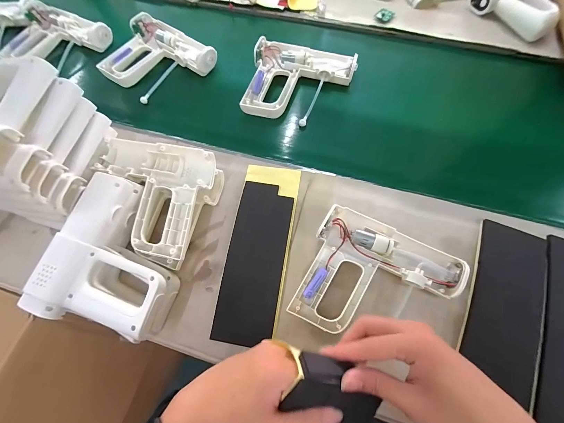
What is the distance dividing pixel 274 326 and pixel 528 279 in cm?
38.9

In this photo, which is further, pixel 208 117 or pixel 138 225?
pixel 208 117

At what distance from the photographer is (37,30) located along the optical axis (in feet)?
2.167

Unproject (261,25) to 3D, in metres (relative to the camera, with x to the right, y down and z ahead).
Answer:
(-0.052, -0.474, 0.684)

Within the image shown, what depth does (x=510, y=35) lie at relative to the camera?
0.600 m

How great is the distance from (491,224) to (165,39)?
0.762 metres

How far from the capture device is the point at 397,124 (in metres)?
0.999

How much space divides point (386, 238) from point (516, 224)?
24.3cm

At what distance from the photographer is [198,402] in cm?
24.1

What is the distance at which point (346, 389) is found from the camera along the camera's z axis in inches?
8.91

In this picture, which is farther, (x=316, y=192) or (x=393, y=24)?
(x=393, y=24)

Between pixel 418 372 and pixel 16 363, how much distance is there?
539mm

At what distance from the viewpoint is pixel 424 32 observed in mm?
652

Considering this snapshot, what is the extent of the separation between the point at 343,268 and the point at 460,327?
18.0cm

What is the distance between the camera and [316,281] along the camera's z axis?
403 mm

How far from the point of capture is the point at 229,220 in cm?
47.1

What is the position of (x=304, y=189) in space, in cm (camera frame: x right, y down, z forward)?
(4.0, -4.0, 47.7)

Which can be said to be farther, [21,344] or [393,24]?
[393,24]

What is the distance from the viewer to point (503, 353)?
397 mm

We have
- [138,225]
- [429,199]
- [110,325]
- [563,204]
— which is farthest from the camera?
[563,204]

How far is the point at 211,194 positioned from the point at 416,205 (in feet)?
1.178

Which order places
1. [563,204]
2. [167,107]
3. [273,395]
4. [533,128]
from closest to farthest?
[273,395]
[167,107]
[533,128]
[563,204]

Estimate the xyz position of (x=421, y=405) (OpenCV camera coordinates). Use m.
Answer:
(0.108, 0.150, 0.208)
